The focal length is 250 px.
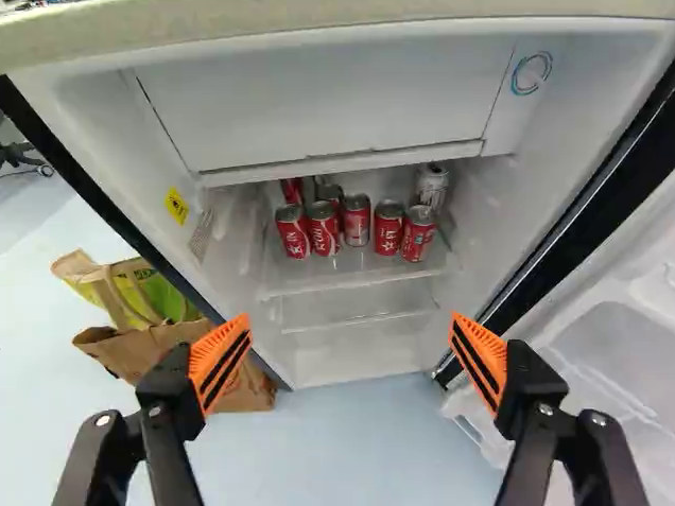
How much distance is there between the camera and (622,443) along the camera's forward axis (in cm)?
8.1

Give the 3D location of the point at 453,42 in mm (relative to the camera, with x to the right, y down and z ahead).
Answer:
(99, -178, 215)

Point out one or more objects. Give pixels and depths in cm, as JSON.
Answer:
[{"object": "silver can", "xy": [431, 186], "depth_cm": 44.0}]

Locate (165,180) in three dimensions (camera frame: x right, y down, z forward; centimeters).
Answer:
(-16.6, -6.9, 25.4)

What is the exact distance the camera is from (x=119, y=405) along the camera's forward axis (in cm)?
70.2

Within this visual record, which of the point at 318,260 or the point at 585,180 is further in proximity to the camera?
the point at 318,260

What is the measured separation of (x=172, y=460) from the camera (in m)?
0.086

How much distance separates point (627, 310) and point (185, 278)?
1.380ft

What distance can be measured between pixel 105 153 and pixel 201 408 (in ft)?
0.629

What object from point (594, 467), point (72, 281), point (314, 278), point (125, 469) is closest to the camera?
point (594, 467)

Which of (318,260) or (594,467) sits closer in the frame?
(594,467)

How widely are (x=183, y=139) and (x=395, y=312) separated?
56.2 centimetres

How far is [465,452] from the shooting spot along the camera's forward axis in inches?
22.12

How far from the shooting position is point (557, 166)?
9.96 inches

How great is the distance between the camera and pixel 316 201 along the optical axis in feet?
1.680

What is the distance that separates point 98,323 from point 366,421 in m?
0.953

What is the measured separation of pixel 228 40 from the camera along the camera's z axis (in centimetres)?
14.1

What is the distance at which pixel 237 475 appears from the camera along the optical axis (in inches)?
22.75
